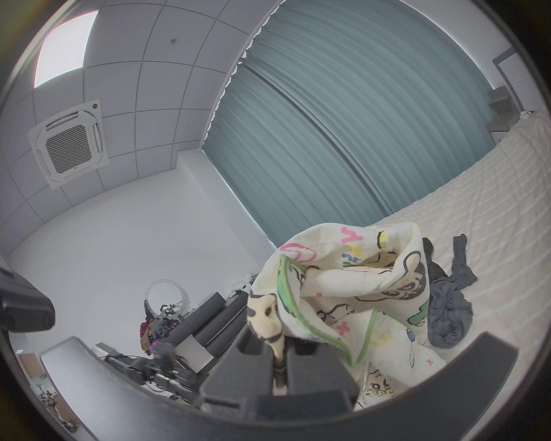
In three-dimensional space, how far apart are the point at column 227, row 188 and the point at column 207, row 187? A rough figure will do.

0.3 m

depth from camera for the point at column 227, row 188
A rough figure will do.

2.4 m

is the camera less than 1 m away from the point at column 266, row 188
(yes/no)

no

